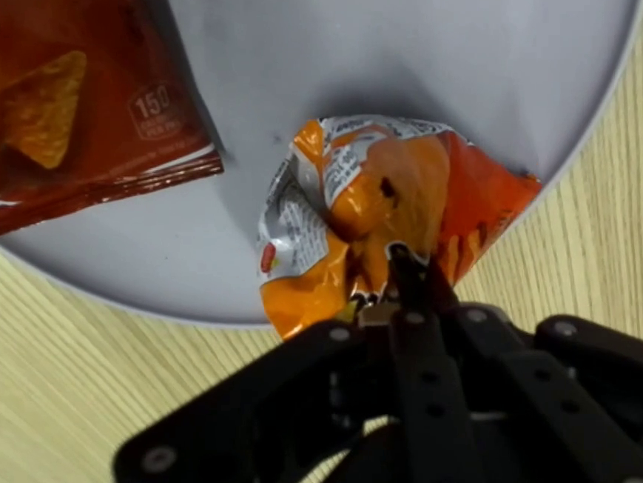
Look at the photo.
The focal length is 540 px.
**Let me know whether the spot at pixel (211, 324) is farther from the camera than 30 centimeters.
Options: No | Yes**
No

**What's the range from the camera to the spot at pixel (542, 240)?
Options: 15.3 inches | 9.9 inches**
9.9 inches

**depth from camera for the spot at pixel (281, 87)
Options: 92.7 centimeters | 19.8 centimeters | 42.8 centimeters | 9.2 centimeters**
19.8 centimeters

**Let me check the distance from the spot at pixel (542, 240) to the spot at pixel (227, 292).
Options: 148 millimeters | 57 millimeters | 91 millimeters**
148 millimeters

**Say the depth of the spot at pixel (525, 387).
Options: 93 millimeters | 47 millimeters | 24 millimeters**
93 millimeters

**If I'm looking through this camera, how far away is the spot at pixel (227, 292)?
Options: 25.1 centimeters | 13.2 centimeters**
25.1 centimeters

